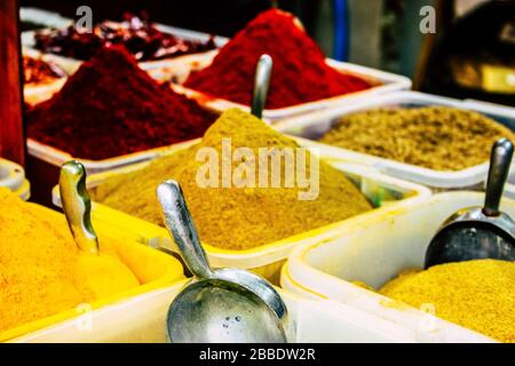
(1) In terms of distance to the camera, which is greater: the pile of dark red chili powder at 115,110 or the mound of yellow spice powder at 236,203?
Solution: the pile of dark red chili powder
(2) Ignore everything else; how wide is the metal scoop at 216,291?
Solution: 9 cm
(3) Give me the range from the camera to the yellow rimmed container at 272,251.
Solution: 131 cm
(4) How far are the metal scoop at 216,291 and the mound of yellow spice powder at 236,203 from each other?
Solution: 29 cm
